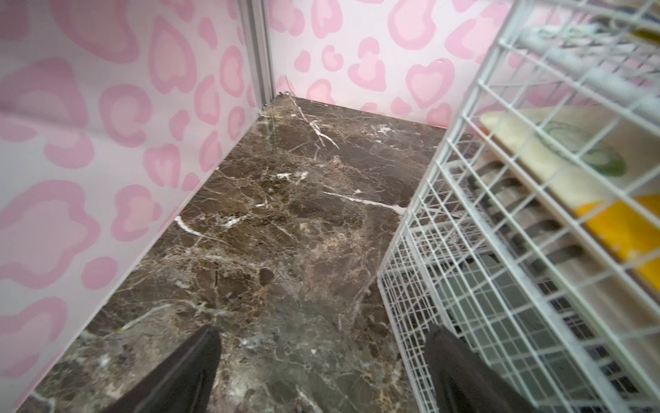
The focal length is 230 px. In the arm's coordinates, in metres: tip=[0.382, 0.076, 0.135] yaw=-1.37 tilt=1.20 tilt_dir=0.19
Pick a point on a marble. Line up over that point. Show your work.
Marble: at (264, 261)
Where the gripper would land: (318, 380)
Error right in the image ~ -0.059 m
Error up in the image ~ 0.098 m
Image right, in the arm's axes = (cos(yaw), sin(yaw)) = (cos(-1.37), sin(-1.37)) = (0.199, -0.980)
Image up, in the arm's axes = (-sin(yaw), cos(yaw)) = (0.980, 0.199)
Move = error right * image right + error up * image up = -0.059 * (0.199, -0.980) + 0.098 * (0.980, 0.199) = (0.084, 0.077) m
Target = tip + move = (0.382, 0.076) + (0.084, 0.077) = (0.466, 0.153) m
Distance to move = sqrt(0.084**2 + 0.077**2) = 0.114 m
Lined up already (within 0.02 m)? 0.114 >= 0.02, so no
